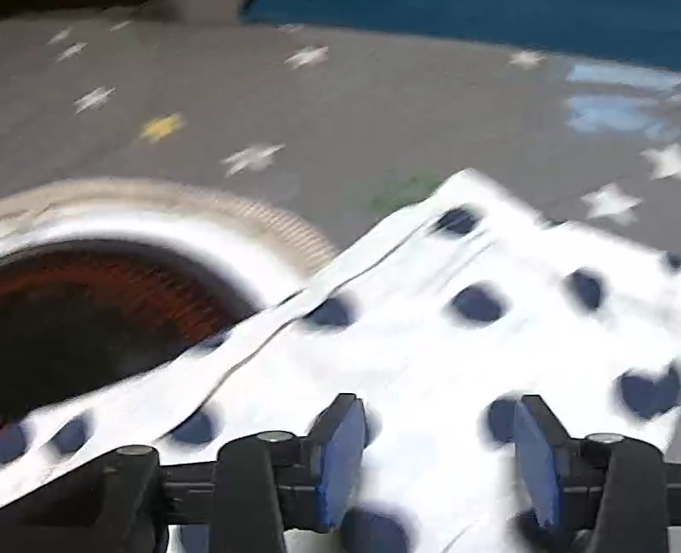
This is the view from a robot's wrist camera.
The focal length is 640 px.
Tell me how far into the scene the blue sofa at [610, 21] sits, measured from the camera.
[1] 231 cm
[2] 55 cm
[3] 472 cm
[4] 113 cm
4
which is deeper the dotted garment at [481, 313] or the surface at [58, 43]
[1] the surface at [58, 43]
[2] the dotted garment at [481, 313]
1
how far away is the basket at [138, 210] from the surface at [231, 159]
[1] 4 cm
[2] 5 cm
2
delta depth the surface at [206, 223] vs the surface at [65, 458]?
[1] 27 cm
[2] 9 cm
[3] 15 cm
2
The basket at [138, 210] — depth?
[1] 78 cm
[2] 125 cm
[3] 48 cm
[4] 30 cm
4
